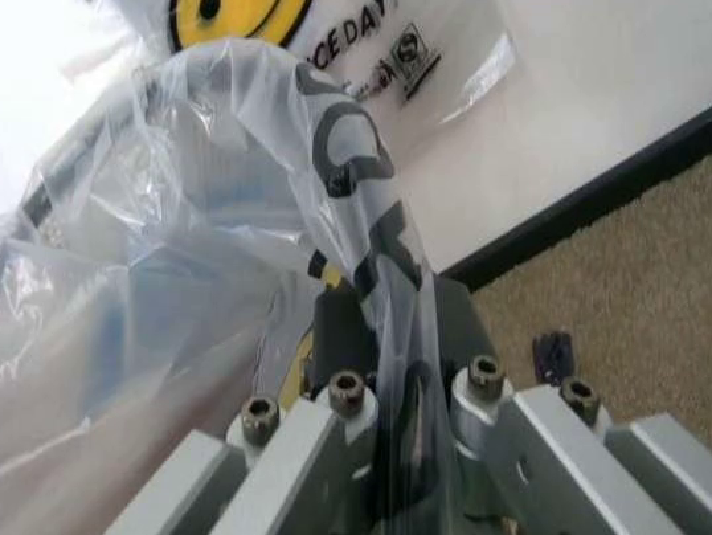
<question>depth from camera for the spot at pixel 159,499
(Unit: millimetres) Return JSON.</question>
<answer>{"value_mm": 66}</answer>
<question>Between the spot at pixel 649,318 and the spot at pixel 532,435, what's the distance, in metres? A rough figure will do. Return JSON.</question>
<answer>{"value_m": 0.47}</answer>
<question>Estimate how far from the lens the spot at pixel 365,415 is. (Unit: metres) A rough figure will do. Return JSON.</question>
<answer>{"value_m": 0.09}</answer>
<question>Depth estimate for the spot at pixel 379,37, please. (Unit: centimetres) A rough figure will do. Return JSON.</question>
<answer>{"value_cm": 35}</answer>
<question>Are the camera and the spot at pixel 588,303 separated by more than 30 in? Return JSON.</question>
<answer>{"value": false}</answer>
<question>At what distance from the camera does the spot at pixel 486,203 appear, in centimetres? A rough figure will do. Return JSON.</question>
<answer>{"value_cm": 51}</answer>
